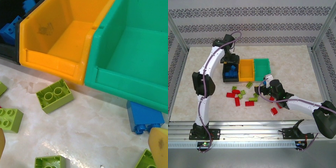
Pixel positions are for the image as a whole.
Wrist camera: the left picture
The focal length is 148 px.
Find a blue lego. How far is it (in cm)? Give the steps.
Position in the image: (143, 117)
Edge pixels: (129, 118), (160, 112)
Size in pixels = √((160 − 129)² + (118 − 112)²) = 32 px
Actual size ≈ 3.7 cm
Distance from the camera = focal length × actual size ÷ size in pixels = 148 × 3.7 ÷ 32 = 17.1 cm
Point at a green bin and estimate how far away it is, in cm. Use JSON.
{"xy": [136, 82], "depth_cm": 17.1}
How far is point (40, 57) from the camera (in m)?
0.227
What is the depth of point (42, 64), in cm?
22.7
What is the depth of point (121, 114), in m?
0.205
